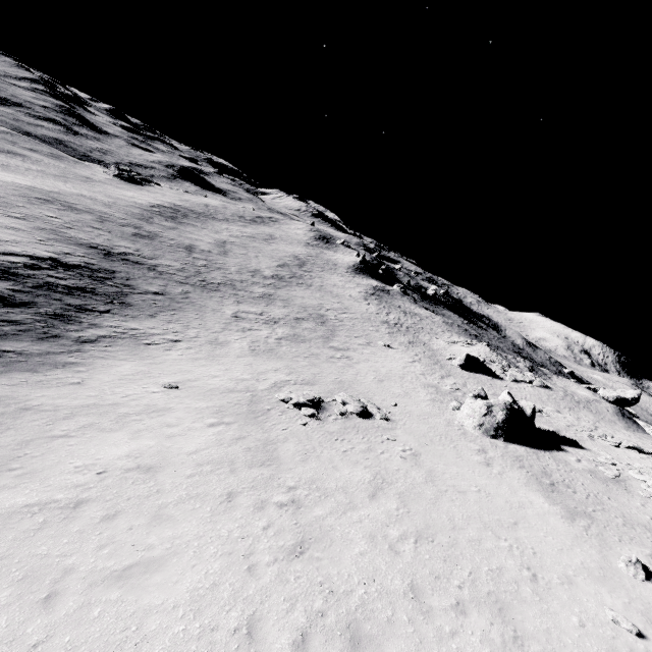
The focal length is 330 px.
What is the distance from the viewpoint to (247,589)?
7809 millimetres

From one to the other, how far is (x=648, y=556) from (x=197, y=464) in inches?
648

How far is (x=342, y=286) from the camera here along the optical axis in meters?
71.5

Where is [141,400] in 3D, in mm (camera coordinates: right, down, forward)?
(-9031, 3657, 15922)

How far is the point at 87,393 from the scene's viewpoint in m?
15.2

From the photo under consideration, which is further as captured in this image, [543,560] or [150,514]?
[543,560]

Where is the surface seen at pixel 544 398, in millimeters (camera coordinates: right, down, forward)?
(25137, 8379, 37500)

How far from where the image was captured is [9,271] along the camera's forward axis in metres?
22.9

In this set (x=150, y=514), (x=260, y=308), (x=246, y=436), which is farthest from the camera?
(x=260, y=308)

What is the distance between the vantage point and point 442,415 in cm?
2309

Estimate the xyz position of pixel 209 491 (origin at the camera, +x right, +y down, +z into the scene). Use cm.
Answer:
(-389, 553, 1088)

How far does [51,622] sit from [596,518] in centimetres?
1810

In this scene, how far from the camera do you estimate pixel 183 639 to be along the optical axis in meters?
6.57

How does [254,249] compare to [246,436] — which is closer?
[246,436]

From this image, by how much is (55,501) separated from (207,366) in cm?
1350

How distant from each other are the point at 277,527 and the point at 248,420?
7.07m

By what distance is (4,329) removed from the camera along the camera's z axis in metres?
17.5

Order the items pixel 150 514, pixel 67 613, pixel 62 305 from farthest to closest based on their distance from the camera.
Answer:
pixel 62 305
pixel 150 514
pixel 67 613

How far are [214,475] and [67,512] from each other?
13.7 ft

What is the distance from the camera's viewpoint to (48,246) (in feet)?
99.2

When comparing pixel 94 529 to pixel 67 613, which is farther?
pixel 94 529

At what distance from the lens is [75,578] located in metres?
7.36

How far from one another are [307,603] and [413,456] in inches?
375
